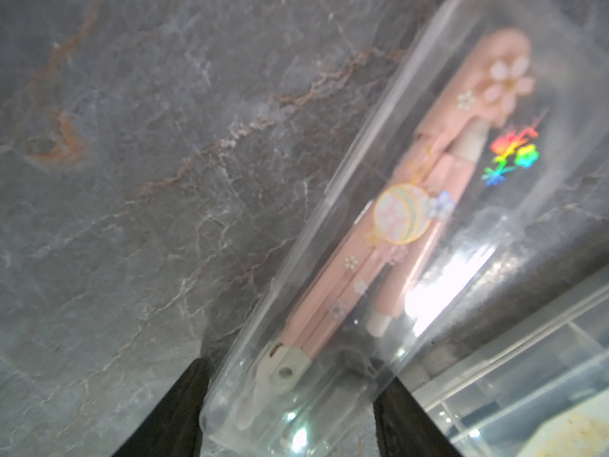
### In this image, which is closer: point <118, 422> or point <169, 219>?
point <169, 219>

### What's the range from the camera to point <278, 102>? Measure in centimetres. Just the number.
7

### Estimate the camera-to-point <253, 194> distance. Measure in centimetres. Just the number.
8

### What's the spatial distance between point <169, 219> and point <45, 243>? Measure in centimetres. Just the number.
4

